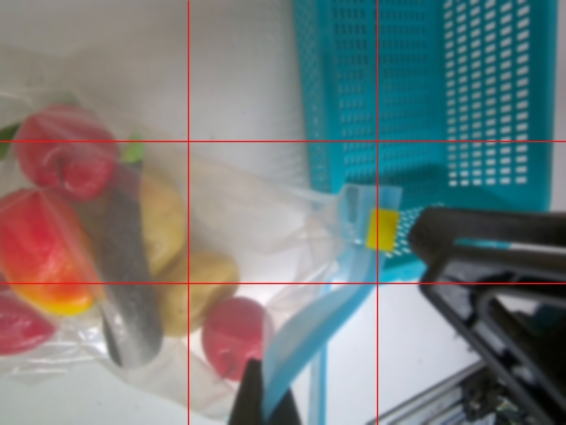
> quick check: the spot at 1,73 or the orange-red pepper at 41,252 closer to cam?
orange-red pepper at 41,252
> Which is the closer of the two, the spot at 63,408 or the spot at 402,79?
spot at 63,408
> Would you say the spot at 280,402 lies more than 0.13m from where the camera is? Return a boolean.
false
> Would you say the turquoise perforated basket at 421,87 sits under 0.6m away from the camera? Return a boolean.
true
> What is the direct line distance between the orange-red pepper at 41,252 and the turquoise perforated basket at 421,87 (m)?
0.422
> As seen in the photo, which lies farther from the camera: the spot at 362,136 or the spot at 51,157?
spot at 362,136
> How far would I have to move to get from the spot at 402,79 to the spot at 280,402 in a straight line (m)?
0.373
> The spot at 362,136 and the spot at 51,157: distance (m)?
0.302
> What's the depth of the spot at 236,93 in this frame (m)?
0.275
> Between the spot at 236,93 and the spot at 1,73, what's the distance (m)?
0.193
